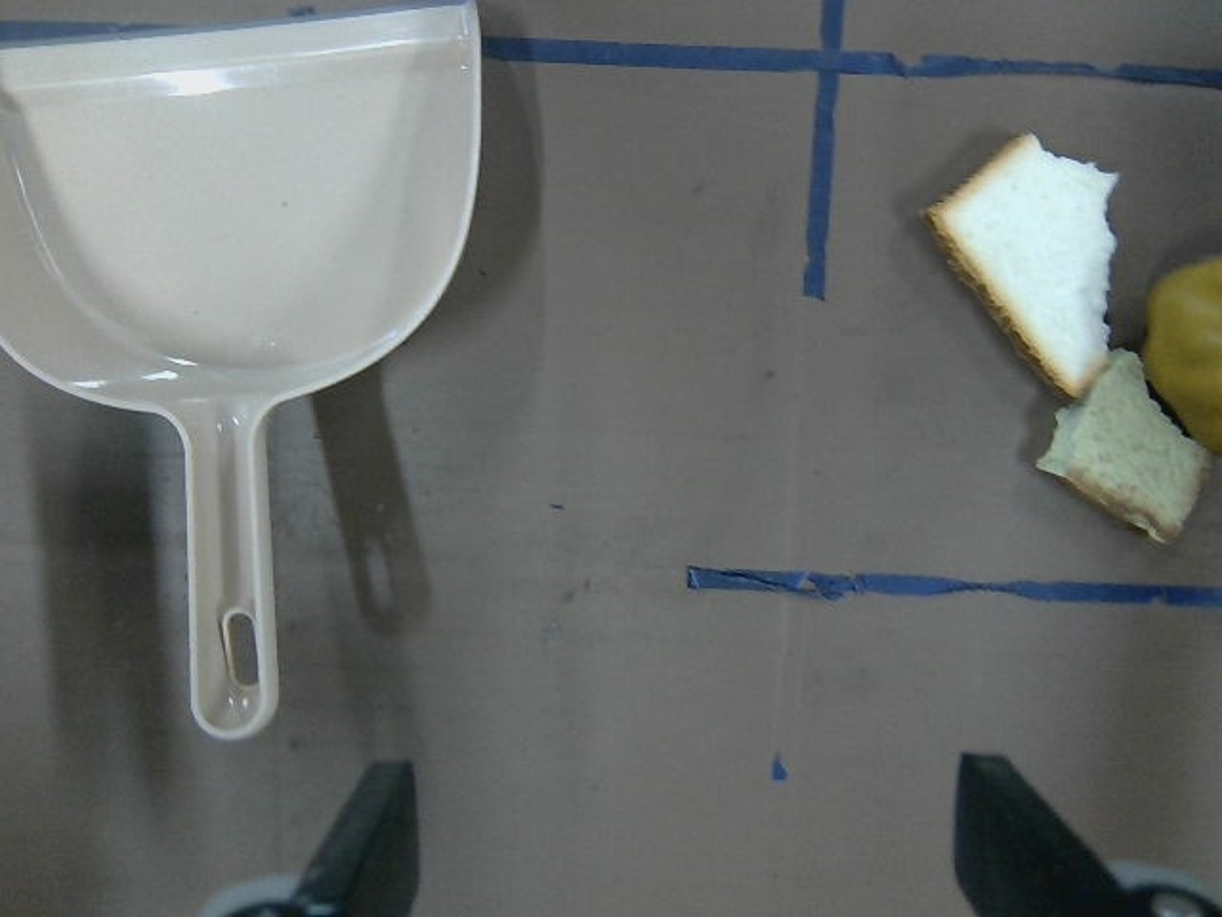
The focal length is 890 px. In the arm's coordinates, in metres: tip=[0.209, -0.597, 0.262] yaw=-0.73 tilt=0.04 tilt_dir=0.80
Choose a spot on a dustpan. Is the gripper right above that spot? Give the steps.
Dustpan: at (235, 205)
Spot straight below the gripper: (641, 541)
Gap right in the picture ≈ -0.182 m
Gap up in the picture ≈ 0.160 m
Picture right, in the arm's axes = (cos(yaw), sin(yaw)) = (cos(-0.73), sin(-0.73)) = (0.745, -0.667)
Picture up, in the arm's axes = (-sin(yaw), cos(yaw)) = (0.667, 0.745)
Move = gap right · picture right + gap up · picture up = -0.182 · (0.745, -0.667) + 0.160 · (0.667, 0.745) = (-0.029, 0.241) m
New position = tip + move = (0.209, -0.597) + (-0.029, 0.241) = (0.180, -0.356) m
Length of the move = √((-0.029)² + 0.241²) = 0.243 m
Lined up (within 0.02 m)? 0.243 ≥ 0.02, so no
